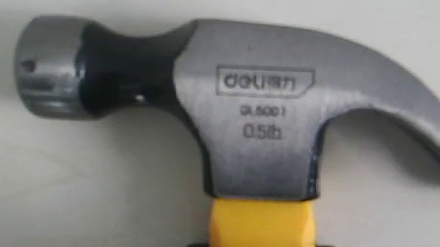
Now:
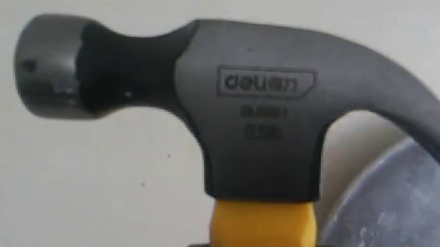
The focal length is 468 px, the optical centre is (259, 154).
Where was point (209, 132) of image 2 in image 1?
moved
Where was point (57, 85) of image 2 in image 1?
moved
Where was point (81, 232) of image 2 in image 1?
out of view
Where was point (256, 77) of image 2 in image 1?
moved
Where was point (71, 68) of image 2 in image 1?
moved
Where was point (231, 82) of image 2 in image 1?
moved
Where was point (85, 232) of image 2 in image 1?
out of view
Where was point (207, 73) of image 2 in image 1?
moved
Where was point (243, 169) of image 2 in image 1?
moved
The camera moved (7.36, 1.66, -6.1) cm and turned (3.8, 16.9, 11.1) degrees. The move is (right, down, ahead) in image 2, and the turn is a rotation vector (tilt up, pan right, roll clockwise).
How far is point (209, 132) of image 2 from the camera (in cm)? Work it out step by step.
Match in image 1: it moved, so can't triangulate
Depth ≈ 8.6 cm
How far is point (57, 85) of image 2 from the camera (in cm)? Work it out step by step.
Match in image 1: it moved, so can't triangulate
Depth ≈ 8.3 cm
